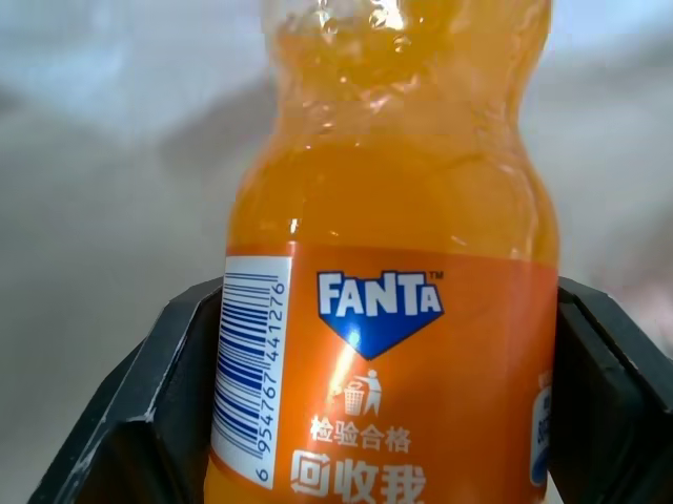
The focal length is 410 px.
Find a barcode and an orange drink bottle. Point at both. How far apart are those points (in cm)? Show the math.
Barcode: at (256, 289), depth: about 6.5 cm
Orange drink bottle: at (386, 352), depth: about 5.9 cm
Gap in the image plane: about 2.1 cm
Depth gap = 6.5 - 5.9 = 0.6 cm
Distance = sqrt(gap in the image plane^2 + depth gap^2) = sqrt(2.1^2 + 0.6^2) = 2.2 cm
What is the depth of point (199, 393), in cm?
6.9
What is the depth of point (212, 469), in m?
0.067
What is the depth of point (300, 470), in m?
0.058
